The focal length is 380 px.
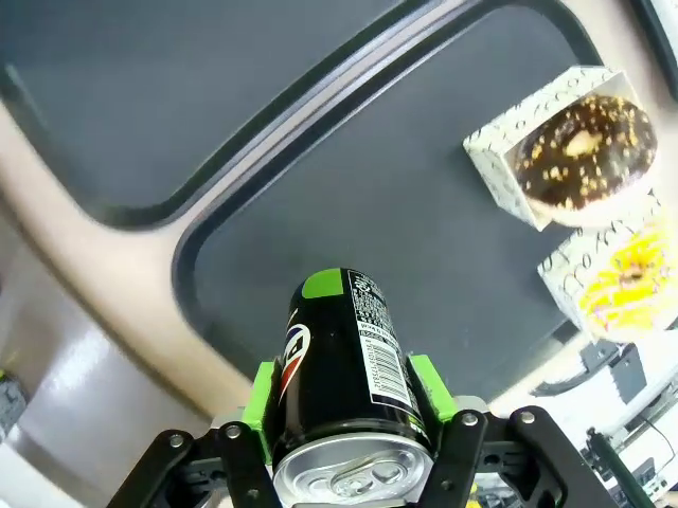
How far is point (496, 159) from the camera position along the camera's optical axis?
0.625 feet

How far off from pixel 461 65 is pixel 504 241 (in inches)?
5.00

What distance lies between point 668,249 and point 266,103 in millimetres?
284

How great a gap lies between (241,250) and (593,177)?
212mm

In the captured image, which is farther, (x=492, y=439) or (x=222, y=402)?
(x=222, y=402)

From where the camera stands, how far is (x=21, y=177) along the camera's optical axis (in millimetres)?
204

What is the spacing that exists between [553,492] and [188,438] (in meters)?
0.097

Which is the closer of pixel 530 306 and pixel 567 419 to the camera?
pixel 530 306

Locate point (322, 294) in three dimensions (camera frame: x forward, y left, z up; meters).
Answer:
(0.157, 0.010, -0.009)

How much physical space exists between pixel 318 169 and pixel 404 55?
0.089 metres

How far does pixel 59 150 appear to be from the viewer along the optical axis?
200mm

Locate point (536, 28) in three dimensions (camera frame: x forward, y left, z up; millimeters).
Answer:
(197, -128, 165)

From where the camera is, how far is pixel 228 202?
229 mm

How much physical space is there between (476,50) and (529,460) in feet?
0.742

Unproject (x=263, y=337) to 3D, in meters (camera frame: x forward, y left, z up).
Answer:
(0.271, 0.060, -0.046)

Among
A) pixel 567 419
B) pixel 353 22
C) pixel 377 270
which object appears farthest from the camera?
pixel 567 419

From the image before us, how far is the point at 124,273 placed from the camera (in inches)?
9.56

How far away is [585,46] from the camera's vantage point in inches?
7.80

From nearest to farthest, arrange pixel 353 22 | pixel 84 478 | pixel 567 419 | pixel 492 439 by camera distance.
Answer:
pixel 492 439, pixel 353 22, pixel 84 478, pixel 567 419

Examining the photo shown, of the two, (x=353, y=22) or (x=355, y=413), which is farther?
(x=353, y=22)

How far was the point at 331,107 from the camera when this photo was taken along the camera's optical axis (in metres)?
0.212

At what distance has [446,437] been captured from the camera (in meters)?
0.090

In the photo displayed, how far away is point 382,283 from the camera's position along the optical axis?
0.864ft
